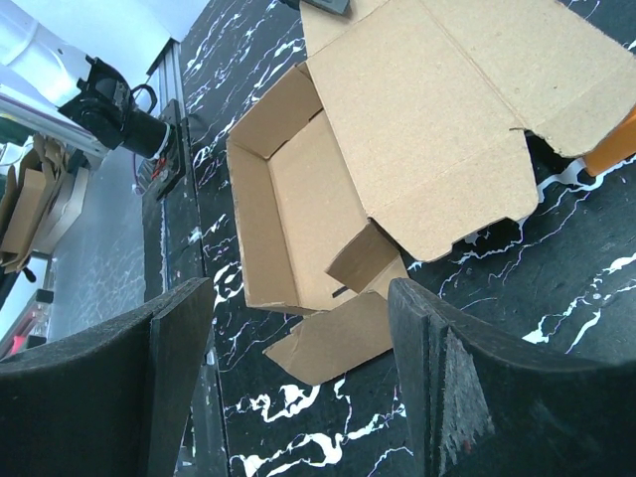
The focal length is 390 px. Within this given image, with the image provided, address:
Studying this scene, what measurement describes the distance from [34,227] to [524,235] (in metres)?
0.951

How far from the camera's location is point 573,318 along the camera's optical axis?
0.181 m

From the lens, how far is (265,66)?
0.474 meters

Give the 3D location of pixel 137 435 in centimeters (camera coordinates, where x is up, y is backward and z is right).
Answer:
(-4.8, -9.5, -4.4)

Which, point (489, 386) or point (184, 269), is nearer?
point (489, 386)

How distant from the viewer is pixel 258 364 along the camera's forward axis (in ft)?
1.034

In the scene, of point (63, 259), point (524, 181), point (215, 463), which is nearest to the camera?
point (524, 181)

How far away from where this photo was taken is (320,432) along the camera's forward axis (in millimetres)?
255

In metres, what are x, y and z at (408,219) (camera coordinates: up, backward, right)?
(0.012, -0.203, 0.047)

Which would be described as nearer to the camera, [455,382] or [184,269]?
[455,382]

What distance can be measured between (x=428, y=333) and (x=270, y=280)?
0.650ft

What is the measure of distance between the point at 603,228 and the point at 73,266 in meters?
0.857

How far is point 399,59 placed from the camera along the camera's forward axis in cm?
25.9

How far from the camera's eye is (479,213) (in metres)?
0.183

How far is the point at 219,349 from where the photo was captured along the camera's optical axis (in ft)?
1.169

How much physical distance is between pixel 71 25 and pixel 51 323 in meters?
0.568

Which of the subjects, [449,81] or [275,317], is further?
[275,317]

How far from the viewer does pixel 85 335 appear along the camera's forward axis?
3.50 inches

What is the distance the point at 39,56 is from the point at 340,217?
41.9 cm

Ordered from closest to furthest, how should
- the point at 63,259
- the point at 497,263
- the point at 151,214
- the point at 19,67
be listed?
the point at 497,263
the point at 19,67
the point at 151,214
the point at 63,259

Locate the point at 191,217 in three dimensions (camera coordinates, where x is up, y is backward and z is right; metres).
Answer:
(0.031, -0.483, -0.158)

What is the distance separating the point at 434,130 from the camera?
0.220 m

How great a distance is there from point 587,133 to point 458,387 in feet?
0.478
